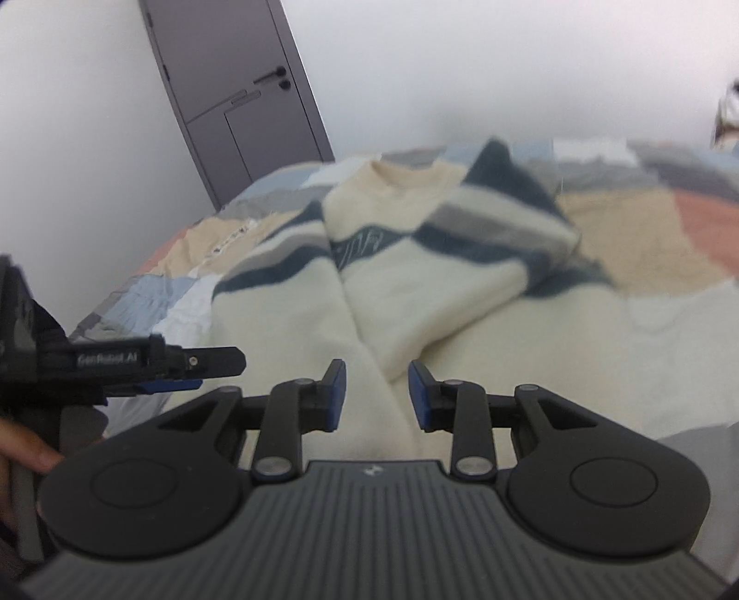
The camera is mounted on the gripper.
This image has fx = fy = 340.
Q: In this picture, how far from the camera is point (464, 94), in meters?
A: ~1.062 m
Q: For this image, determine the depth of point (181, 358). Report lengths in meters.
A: ~0.171 m
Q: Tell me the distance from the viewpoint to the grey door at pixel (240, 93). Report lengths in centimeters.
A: ~141.7 cm
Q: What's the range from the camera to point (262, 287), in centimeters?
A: ~39.6 cm
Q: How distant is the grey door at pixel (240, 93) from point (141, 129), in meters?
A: ~0.691 m
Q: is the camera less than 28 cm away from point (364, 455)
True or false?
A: True
